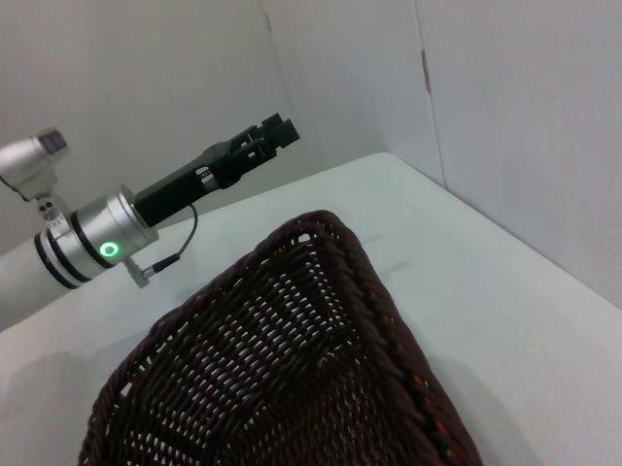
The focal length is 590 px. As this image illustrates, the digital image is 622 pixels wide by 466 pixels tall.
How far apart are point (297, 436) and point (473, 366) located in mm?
144

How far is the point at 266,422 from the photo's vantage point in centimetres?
45.1

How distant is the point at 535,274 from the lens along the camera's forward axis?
0.54 metres

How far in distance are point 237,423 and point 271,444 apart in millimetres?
36

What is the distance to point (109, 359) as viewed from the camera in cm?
62.5

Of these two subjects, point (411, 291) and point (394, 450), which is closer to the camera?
point (394, 450)

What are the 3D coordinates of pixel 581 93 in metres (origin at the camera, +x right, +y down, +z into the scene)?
(0.188, -0.101, 0.424)

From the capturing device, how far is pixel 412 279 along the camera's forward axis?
22.81 inches

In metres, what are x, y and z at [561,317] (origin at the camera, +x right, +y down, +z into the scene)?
(0.197, 0.068, 0.479)

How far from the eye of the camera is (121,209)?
0.51m

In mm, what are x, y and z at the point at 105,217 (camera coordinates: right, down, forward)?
(-182, -14, 509)

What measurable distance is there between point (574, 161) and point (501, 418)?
202 mm

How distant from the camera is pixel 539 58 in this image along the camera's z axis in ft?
1.50

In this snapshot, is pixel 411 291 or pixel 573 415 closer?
pixel 573 415

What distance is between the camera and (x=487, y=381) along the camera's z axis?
438 mm

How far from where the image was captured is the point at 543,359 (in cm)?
44.3

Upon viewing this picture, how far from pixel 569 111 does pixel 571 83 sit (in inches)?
0.83

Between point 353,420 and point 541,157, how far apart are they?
26.7 cm

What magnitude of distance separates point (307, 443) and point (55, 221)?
0.920 feet

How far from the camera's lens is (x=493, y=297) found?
0.52m
